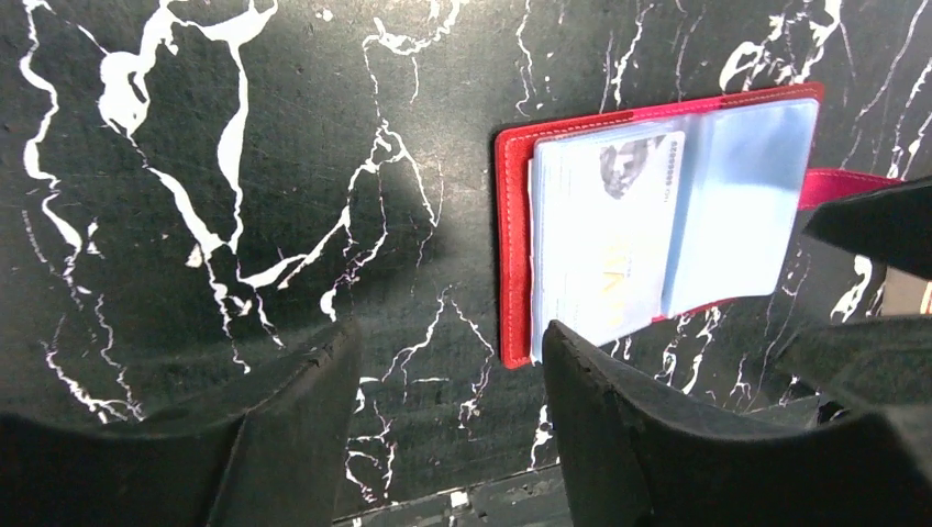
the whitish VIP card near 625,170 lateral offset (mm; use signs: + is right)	65
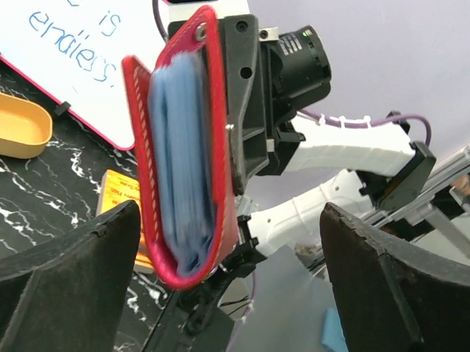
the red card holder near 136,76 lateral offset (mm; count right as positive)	-26
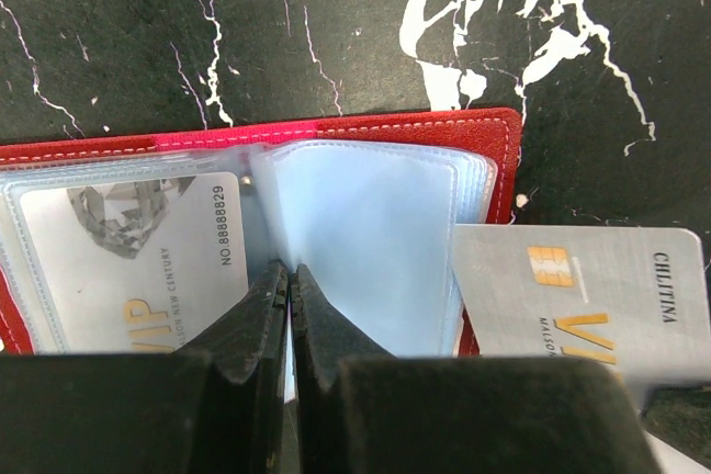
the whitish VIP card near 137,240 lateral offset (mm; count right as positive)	-40
